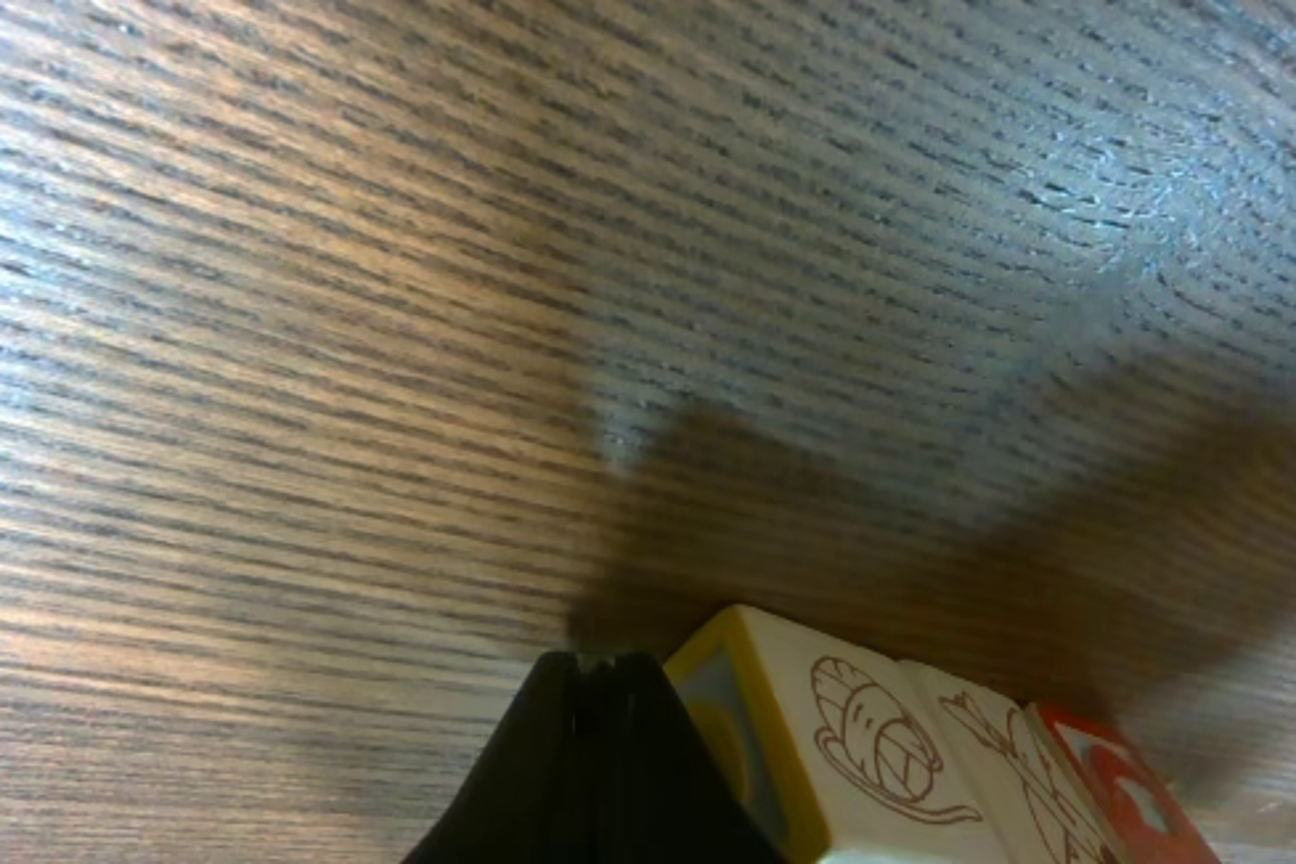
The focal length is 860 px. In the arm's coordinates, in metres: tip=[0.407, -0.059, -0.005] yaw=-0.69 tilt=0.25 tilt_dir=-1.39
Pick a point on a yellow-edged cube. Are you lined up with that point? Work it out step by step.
Yellow-edged cube: pixel (820, 746)
Going straight down, the gripper lands at: (586, 633)
Gap right in the image ≈ 0.022 m
Gap up in the image ≈ 0.002 m
Image right, in the arm's axes = (cos(yaw), sin(yaw)) = (cos(-0.69), sin(-0.69)) = (0.771, -0.637)
Image up, in the arm's axes = (-sin(yaw), cos(yaw)) = (0.637, 0.771)
Move = gap right × image right + gap up × image up = 0.022 × (0.771, -0.637) + 0.002 × (0.637, 0.771) = (0.018, -0.012) m
Target = tip + move = (0.407, -0.059) + (0.018, -0.012) = (0.425, -0.071) m
Length of the move = √(0.018² + (-0.012)²) = 0.022 m
Lined up (within 0.02 m)? 0.022 ≥ 0.02, so no
